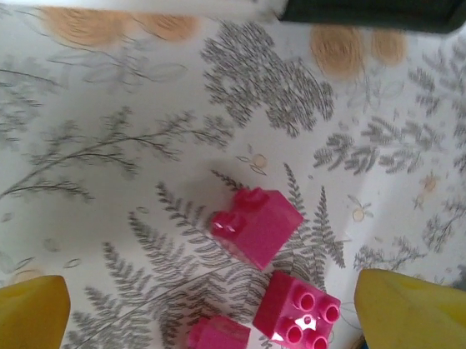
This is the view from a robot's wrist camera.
Query: Which is nearer the right edge of the frame, the pink lego located at column 298, row 315 or the pink brick located at column 217, row 340?
Result: the pink lego
Query: If the pink lego located at column 298, row 315 were pushed farther away from the gripper in the camera view, which side of the gripper would it end up on, right or left?
Result: right
